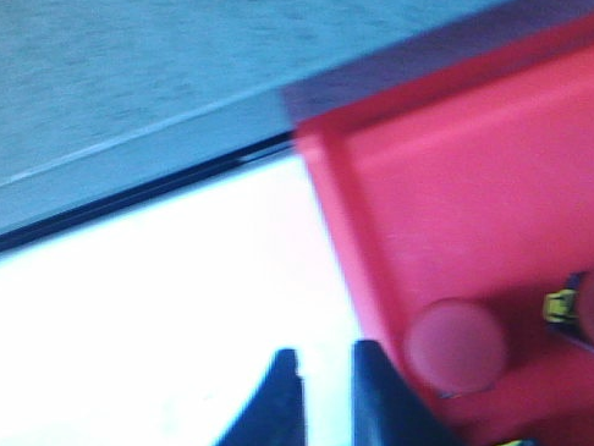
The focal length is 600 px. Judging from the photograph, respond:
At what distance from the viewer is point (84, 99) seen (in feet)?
0.90

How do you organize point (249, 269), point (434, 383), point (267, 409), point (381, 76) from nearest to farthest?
point (267, 409)
point (434, 383)
point (381, 76)
point (249, 269)

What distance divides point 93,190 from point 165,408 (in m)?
0.13

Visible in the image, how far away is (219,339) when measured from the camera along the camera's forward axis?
1.101 feet

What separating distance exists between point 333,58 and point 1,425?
28.0 cm

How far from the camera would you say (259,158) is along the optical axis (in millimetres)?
352

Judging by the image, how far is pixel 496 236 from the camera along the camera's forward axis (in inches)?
12.05

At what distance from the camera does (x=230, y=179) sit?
1.159 feet

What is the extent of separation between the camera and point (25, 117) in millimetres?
278

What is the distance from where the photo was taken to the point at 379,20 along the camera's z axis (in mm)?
248

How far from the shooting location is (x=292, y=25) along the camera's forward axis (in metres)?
0.26

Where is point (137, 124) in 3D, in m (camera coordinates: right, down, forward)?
(-0.069, -0.043, 0.265)

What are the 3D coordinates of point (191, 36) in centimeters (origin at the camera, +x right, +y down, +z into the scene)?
(-4.6, -8.2, 26.7)

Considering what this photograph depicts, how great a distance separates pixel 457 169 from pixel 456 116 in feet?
0.10

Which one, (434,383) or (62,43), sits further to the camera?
(62,43)

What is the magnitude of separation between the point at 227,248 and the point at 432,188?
11.9 cm

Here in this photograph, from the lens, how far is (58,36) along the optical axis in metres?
0.28

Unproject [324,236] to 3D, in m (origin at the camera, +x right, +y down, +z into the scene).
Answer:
(0.015, 0.007, 0.333)

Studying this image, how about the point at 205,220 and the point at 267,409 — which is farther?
the point at 205,220

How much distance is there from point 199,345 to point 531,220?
190 millimetres

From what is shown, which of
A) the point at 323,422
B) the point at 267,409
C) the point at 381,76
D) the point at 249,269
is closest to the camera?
the point at 267,409

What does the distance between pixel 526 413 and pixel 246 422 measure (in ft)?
0.79
